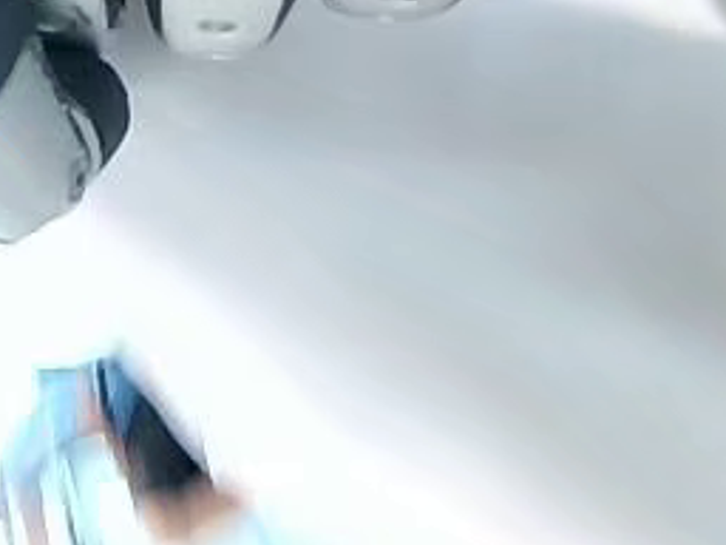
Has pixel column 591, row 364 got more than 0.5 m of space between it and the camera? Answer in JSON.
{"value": false}

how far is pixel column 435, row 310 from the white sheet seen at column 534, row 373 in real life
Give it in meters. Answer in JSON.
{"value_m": 0.029}

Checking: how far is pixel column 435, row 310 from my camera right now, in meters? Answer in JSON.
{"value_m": 0.201}

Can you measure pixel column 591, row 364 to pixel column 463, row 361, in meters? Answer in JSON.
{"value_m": 0.028}

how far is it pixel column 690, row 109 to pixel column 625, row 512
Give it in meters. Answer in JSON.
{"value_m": 0.098}

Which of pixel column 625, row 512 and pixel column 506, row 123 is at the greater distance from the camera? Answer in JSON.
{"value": "pixel column 625, row 512"}

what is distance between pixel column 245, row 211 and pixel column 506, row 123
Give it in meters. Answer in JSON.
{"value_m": 0.057}

